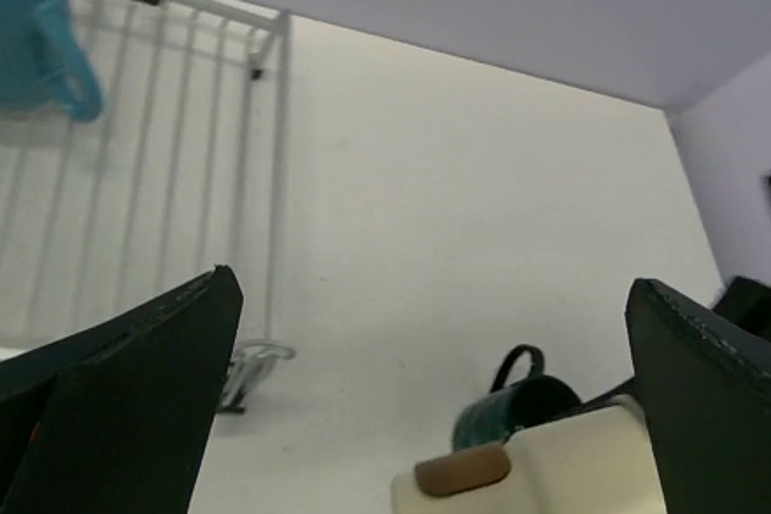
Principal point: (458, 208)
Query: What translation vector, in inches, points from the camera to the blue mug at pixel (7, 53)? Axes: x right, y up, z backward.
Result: -10.7, 3.7, -16.1
